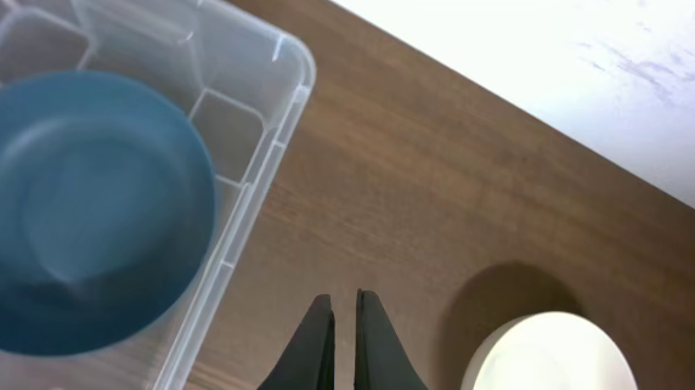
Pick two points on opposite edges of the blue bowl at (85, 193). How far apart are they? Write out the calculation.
Actual size ≈ 21.1 cm
Edge pixels: (83, 72), (83, 351)
Apparent size = 351 − 72 = 279 px
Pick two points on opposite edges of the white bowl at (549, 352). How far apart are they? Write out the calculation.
Actual size ≈ 15.8 cm
Edge pixels: (476, 351), (620, 351)
Apparent size = 620 − 476 = 144 px
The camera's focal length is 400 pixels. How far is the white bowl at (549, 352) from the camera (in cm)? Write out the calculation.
Depth = focal length × actual size / apparent size = 400 × 15.8 / 144 = 43.9 cm
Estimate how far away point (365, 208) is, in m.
0.405
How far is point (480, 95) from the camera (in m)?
0.470
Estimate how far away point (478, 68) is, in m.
0.446
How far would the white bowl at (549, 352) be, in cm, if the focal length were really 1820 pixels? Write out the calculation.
Depth = focal length × actual size / apparent size = 1820 × 15.8 / 144 = 199.7 cm
